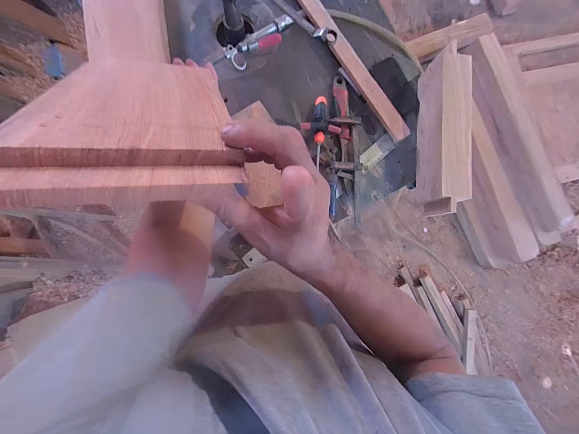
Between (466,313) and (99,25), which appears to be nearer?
(99,25)

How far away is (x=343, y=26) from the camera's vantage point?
0.684 metres

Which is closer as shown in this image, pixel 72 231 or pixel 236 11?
pixel 236 11

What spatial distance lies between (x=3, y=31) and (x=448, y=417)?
2.021 m

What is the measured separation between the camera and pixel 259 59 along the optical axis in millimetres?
655

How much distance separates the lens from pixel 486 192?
1425 mm

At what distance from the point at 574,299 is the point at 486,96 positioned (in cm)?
139.8

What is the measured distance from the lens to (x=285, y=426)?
0.181 meters

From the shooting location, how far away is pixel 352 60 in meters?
0.663

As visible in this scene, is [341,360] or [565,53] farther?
[565,53]

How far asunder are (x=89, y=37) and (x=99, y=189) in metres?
0.647

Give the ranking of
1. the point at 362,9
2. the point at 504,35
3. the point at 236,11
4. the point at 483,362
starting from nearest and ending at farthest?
the point at 236,11 < the point at 362,9 < the point at 483,362 < the point at 504,35

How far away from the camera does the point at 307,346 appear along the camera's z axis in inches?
10.80

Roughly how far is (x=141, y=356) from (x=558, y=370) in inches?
94.31

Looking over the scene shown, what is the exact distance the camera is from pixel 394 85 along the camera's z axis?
676 millimetres

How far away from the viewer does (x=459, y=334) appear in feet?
4.658

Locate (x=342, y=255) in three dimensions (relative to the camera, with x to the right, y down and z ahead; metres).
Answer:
(0.056, 0.040, 0.281)

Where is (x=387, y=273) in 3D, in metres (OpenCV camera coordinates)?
(0.532, 0.306, 1.438)

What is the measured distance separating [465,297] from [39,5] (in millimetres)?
2808

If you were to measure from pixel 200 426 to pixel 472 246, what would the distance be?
1710mm

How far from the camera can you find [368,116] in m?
0.668

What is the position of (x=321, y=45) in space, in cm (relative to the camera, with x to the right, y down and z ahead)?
(8.0, -42.7, 67.3)

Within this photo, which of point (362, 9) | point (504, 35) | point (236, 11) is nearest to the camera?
point (236, 11)
